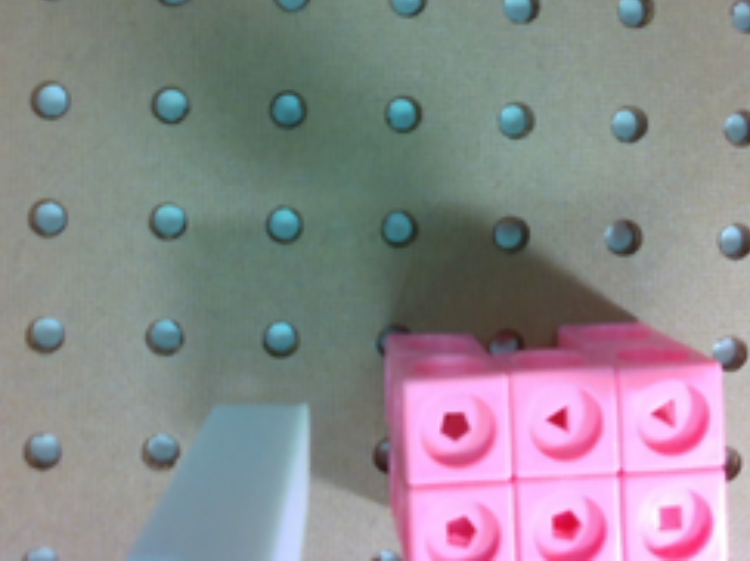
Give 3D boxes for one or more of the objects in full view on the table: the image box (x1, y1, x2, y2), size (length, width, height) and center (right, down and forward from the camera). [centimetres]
1. pink plastic block: [387, 344, 511, 487]; [2.0, 2.0, 3.6]; [1.2, 2.3, 18.5] cm

